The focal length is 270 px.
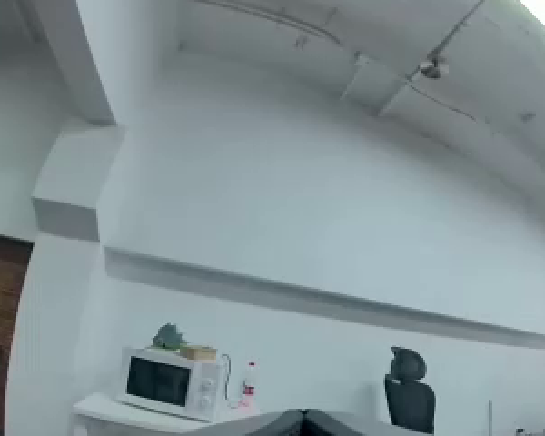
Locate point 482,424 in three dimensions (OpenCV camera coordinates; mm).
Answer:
(1861, 1742, 1557)

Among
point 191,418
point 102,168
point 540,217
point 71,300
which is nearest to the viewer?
point 191,418

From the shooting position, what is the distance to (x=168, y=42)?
186.5 centimetres

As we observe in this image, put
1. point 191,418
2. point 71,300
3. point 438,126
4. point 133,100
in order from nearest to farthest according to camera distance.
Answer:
1. point 191,418
2. point 71,300
3. point 133,100
4. point 438,126

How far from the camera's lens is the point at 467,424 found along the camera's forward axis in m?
1.541

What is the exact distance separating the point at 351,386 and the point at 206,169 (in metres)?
1.688

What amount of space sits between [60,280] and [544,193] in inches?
177.35

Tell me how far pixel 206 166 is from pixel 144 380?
124.1 cm

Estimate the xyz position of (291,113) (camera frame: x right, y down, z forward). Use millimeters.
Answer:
(131, -774, 2026)

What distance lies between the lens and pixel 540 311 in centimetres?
198.4

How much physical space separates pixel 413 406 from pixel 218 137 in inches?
79.62

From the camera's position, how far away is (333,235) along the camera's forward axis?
172.7 centimetres

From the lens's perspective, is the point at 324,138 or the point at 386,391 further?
the point at 324,138

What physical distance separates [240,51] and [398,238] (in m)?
1.851

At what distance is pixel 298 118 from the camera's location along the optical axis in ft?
6.633

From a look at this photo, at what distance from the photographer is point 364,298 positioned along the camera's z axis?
1.613 metres

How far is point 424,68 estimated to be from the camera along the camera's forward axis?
158.9 cm

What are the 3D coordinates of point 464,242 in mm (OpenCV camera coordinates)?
(1602, 146, 1989)

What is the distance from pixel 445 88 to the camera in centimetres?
190.7

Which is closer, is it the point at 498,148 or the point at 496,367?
the point at 496,367

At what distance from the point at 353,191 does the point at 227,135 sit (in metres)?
0.924

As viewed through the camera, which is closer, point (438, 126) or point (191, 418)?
point (191, 418)

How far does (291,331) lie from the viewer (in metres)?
1.593
